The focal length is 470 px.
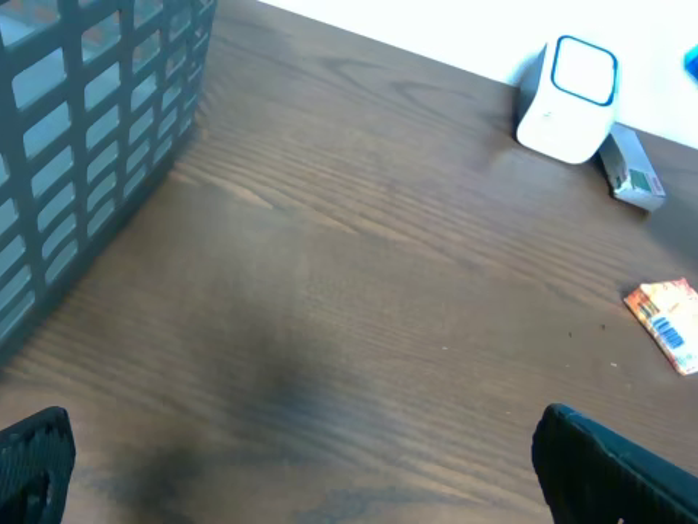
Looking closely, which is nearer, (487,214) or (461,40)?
(487,214)

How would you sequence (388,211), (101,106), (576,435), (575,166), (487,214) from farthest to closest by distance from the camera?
(575,166)
(487,214)
(388,211)
(101,106)
(576,435)

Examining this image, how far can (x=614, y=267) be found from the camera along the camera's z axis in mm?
462

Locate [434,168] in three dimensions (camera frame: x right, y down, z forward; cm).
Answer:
(8.1, -9.1, 46.8)

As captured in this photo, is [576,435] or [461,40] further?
[461,40]

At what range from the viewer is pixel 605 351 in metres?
0.39

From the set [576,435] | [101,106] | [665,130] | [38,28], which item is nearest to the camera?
[576,435]

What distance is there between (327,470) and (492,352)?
0.15m

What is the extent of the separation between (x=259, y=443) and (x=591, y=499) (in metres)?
0.21

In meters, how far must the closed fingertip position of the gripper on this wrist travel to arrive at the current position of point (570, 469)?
0.05

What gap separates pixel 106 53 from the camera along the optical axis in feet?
0.60

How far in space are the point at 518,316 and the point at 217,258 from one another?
0.24 m

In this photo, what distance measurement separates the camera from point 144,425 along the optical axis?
0.25 metres

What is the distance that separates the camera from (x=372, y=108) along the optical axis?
1.638ft

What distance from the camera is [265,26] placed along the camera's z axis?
1.748 ft

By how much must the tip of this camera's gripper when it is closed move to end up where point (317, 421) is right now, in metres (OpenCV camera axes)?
(-0.010, 0.062, 0.188)

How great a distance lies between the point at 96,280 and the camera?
28.7 centimetres

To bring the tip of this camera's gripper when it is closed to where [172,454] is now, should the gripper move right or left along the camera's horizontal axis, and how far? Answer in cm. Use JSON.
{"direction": "left", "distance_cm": 8.5}

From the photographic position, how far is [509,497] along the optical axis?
294 millimetres

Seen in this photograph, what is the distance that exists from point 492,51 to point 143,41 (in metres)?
0.51

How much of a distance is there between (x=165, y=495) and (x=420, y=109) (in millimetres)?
443

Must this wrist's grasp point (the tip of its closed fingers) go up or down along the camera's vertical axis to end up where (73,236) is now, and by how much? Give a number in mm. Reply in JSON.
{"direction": "up", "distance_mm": 47}

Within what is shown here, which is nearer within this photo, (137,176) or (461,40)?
(137,176)

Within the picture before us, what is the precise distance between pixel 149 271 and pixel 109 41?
15.8cm

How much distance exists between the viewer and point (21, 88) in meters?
0.15

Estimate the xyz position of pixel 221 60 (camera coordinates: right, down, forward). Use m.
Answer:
(-0.129, -0.204, 0.467)

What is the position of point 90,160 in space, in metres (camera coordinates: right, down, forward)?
(-0.121, -0.047, 0.210)
